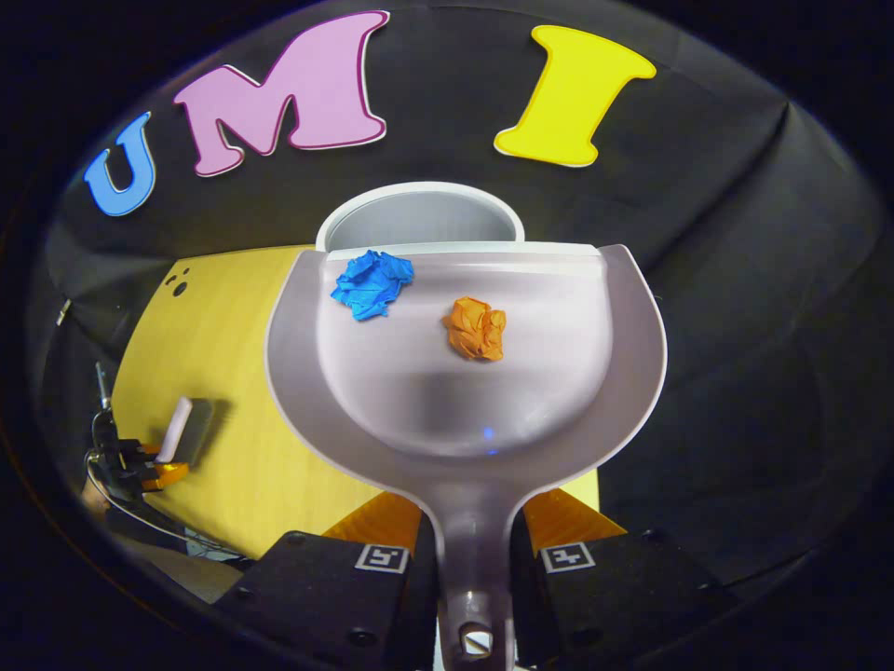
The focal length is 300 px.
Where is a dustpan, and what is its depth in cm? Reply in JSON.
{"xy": [469, 410], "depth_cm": 15.9}
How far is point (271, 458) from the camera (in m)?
0.361
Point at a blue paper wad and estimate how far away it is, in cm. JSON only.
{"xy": [372, 284], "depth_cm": 17.0}
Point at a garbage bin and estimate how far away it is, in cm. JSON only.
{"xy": [419, 217], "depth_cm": 38.0}
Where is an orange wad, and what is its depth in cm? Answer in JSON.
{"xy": [476, 327], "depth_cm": 16.5}
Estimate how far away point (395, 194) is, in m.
0.345
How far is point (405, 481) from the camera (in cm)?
11.7
